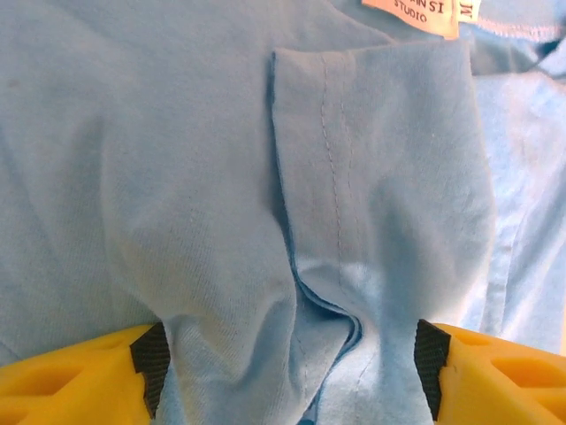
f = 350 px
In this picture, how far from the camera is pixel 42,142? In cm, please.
7.9 cm
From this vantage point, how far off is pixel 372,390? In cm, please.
11.4 cm
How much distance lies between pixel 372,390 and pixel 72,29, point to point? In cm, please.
13.3 cm
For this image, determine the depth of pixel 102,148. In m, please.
0.084 m
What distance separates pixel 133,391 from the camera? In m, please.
0.077 m
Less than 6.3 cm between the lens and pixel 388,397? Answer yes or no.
no
